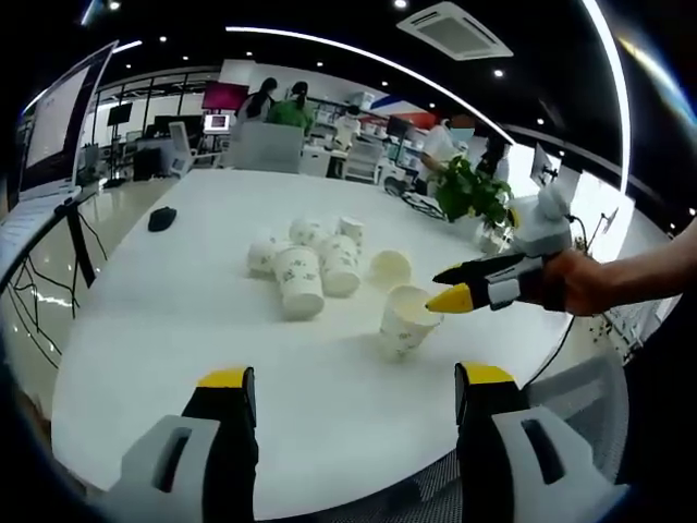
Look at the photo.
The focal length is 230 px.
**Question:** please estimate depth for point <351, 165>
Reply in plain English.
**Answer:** Maybe 2.90 m.

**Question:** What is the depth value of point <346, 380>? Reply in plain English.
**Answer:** 0.24 m, roughly.

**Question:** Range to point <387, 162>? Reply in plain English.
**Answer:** The depth is 3.40 m.

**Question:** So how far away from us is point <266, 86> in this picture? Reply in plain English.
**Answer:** Close to 1.74 m.

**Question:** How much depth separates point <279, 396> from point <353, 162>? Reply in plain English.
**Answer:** It's 2.69 m deeper.

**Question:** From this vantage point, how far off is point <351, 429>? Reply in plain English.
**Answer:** Roughly 0.19 m from the viewpoint.

